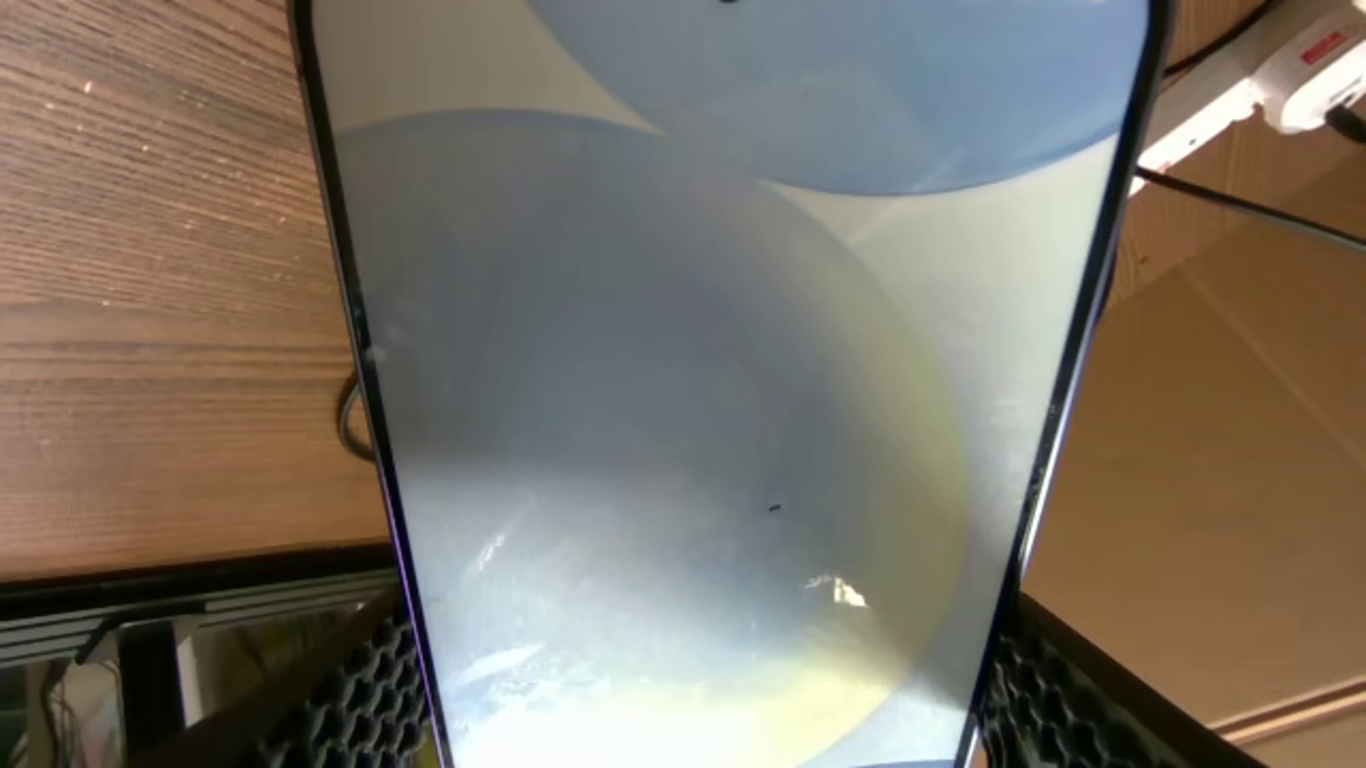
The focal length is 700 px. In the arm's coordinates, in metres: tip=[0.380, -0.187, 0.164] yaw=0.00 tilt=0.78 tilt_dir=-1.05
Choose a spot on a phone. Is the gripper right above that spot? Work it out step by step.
Phone: pixel (722, 220)
Going straight down, the gripper lands at: (677, 630)
Gap right in the image ≈ 0.017 m
Gap up in the image ≈ 0.048 m
Image right, in the arm's axes = (cos(yaw), sin(yaw)) = (cos(0.00), sin(0.00)) = (1.000, 0.000)
Image up, in the arm's axes = (-sin(yaw), cos(yaw)) = (0.000, 1.000)
Move = gap right × image right + gap up × image up = 0.017 × (1.000, 0.000) + 0.048 × (0.000, 1.000) = (0.017, 0.048) m
Target = tip + move = (0.380, -0.187) + (0.017, 0.048) = (0.397, -0.139) m
Distance to move = √(0.017² + 0.048²) = 0.051 m
Lined up (within 0.02 m)? 0.051 ≥ 0.02, so no
